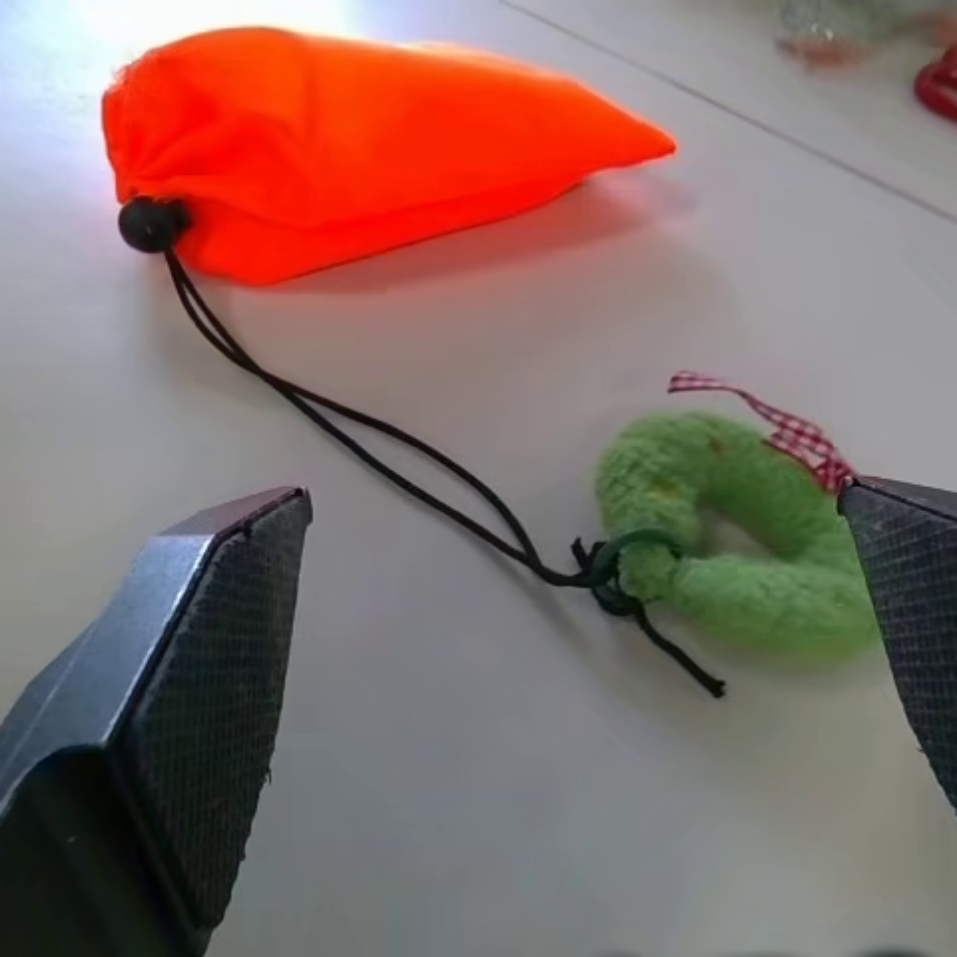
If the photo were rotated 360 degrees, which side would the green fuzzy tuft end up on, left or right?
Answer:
Right
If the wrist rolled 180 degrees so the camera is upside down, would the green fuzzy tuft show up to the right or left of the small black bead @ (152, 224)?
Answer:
Left
